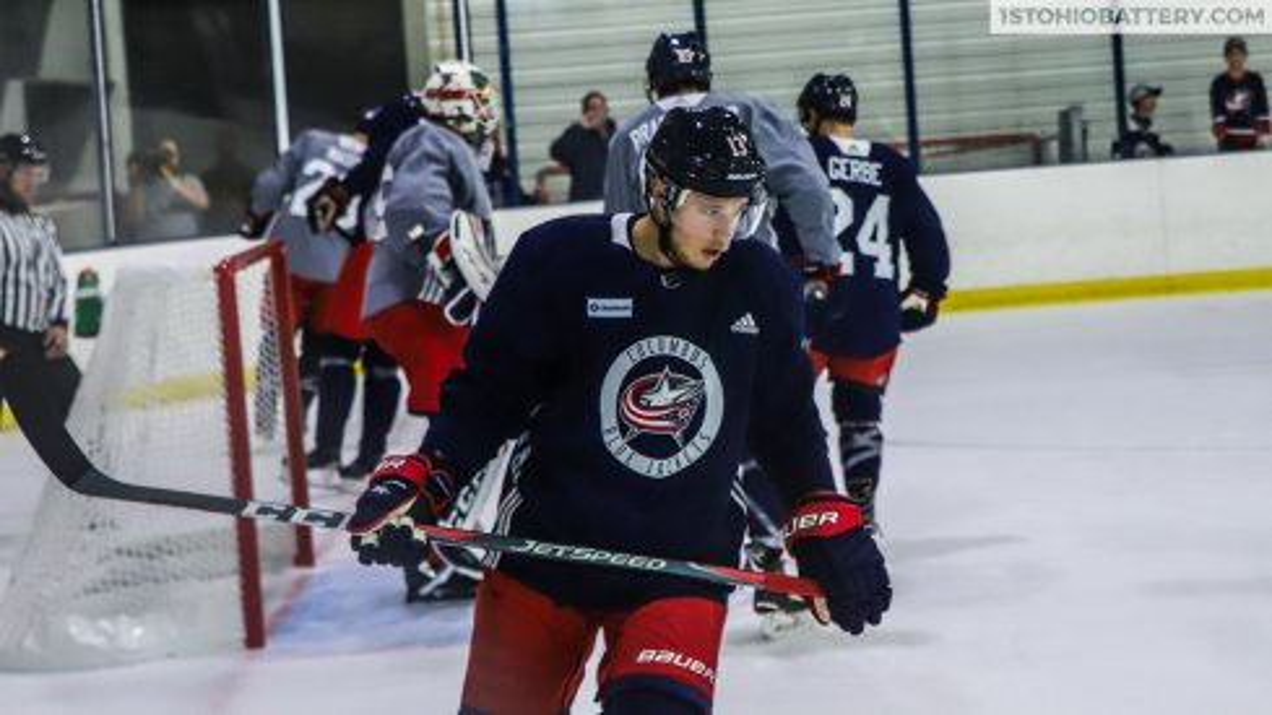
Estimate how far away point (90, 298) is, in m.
13.36
